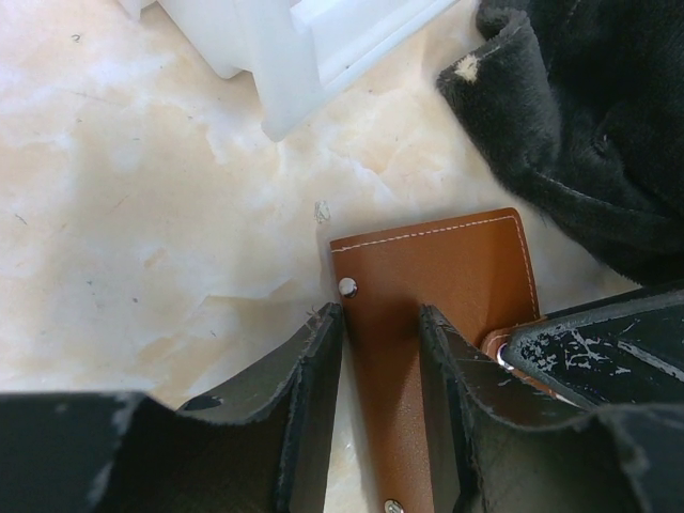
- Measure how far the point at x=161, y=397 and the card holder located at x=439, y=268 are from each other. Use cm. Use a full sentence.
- The card holder located at x=439, y=268 lies at a distance from the point at x=161, y=397 of about 10 centimeters.
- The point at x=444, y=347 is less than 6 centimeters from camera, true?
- no
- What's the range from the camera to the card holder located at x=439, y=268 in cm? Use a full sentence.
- The estimated depth of the card holder located at x=439, y=268 from the camera is 16 centimeters.
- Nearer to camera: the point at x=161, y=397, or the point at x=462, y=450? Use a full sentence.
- Checking the point at x=161, y=397 against the point at x=462, y=450, the one with less depth is the point at x=462, y=450.
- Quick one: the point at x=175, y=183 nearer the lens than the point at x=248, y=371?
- no
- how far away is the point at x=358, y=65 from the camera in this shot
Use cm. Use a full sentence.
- The distance from the camera to the point at x=358, y=65 comes out to 13 centimeters.
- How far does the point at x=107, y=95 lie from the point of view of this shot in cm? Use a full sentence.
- Looking through the camera, the point at x=107, y=95 is about 13 centimeters away.
